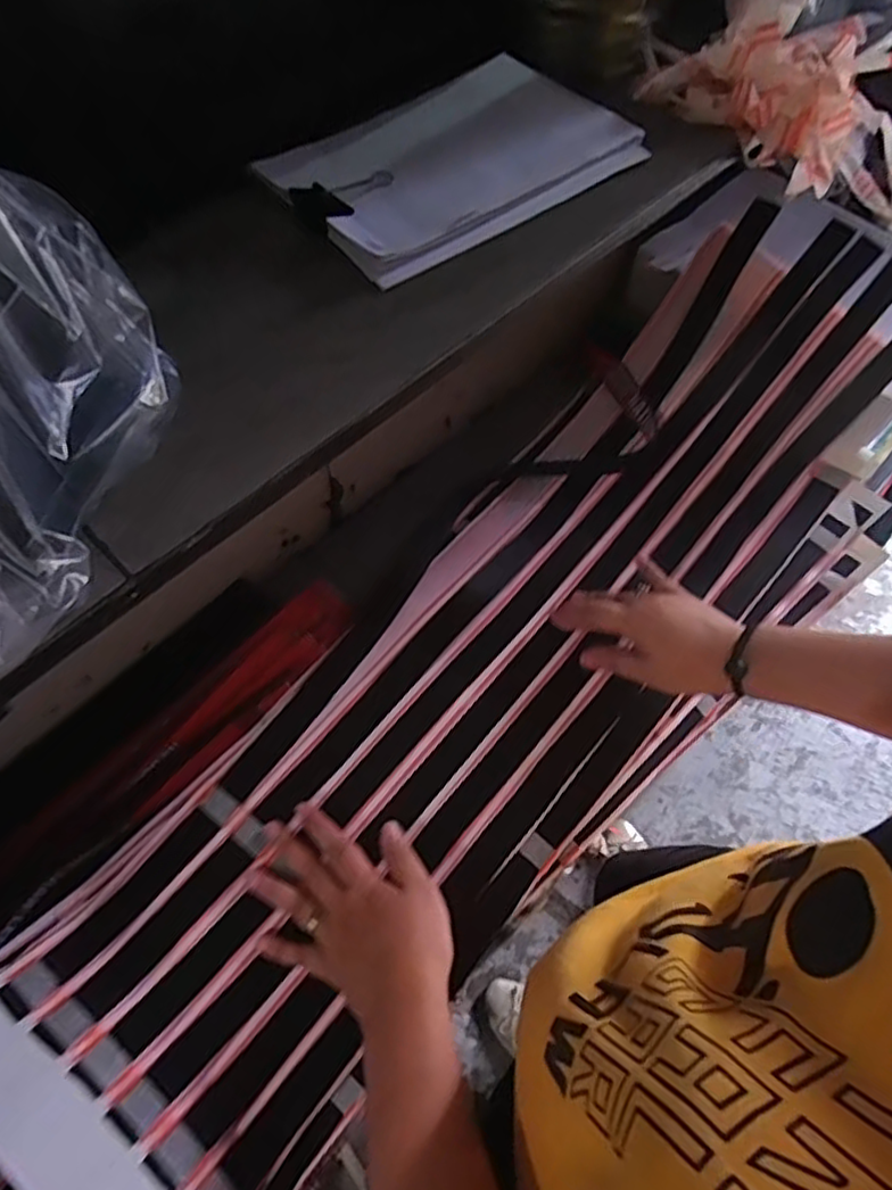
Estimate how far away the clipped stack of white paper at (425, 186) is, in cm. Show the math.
Edge pixels: (252, 169), (647, 151)
True size ~ 26.3 cm
Size in pixels = sqrt((647 - 252)**2 + (169 - 151)**2) = 395 px
Focal length ~ 710 px
Distance = focal length * true size / size in pixels = 710 * 26.3 / 395 = 47.3 cm
